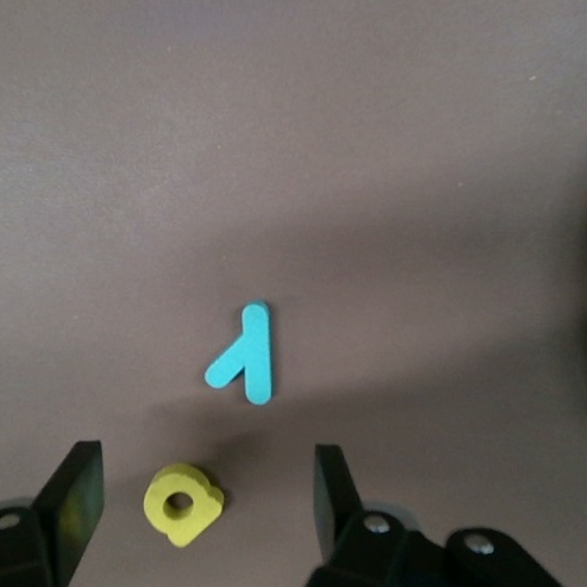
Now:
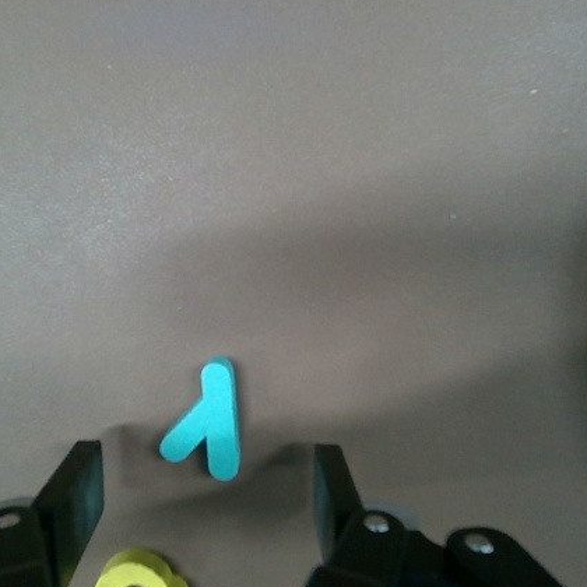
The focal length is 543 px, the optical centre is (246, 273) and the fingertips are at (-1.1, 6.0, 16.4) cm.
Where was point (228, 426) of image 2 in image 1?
[263, 357]
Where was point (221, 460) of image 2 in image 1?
[256, 387]
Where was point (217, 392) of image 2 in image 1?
[255, 328]
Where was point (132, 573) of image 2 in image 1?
[178, 482]
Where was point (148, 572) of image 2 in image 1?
[192, 481]
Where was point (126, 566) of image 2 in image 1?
[173, 476]
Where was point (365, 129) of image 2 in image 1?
[387, 107]
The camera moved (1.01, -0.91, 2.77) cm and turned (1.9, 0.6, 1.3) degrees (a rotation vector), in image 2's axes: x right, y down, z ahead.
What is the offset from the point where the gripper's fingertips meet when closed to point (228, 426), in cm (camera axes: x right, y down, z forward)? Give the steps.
In image 1: (263, 357)
Lens distortion: small
Without the rotation = (263, 357) rotated by (-1.9, -0.6, -1.3) degrees = (260, 375)
Disparity in y = 375 - 426 = -51 px
Pixels from centre = 375 - 273 = 102 px
Depth = (focal length · move down - pixels from centre · move ahead) / disparity = (543 · (-0.91) - 102 · 2.77) / (-51) = (-494.13 - 282.54) / (-51) = -776.67 / (-51) = 15.2 cm
Right of the camera = (x - centre x) · depth / focal length = (228 - 246) · 15.2 / 543 = -0.5 cm
Down from the camera = (y - centre y) · depth / focal length = (426 - 273) · 15.2 / 543 = 4.3 cm
Offset = (right, down, depth) - fingertips = (-0.5, 4.3, 15.2) - (-1.1, 6.0, 16.4) = (0.6, -1.7, -1.2) cm
Would the fingertips close on that exact spot? no
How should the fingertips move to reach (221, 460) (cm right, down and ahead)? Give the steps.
In image 1: (256, 387)
Lens distortion: small
Without the rotation = (256, 387) rotated by (-1.9, -0.6, -1.3) degrees = (253, 406)
Disparity in y = 406 - 460 = -54 px
Pixels from centre = 406 - 273 = 133 px
Depth = (focal length · move down - pixels from centre · move ahead) / disparity = (543 · (-0.91) - 133 · 2.77) / (-54) = (-494.13 - 368.41) / (-54) = -862.54 / (-54) = 16.0 cm
Right of the camera = (x - centre x) · depth / focal length = (221 - 246) · 16.0 / 543 = -0.7 cm
Down from the camera = (y - centre y) · depth / focal length = (460 - 273) · 16.0 / 543 = 5.5 cm
Offset = (right, down, depth) - fingertips = (-0.7, 5.5, 16.0) - (-1.1, 6.0, 16.4) = (0.4, -0.5, -0.4) cm
Would the fingertips close on that exact spot? yes
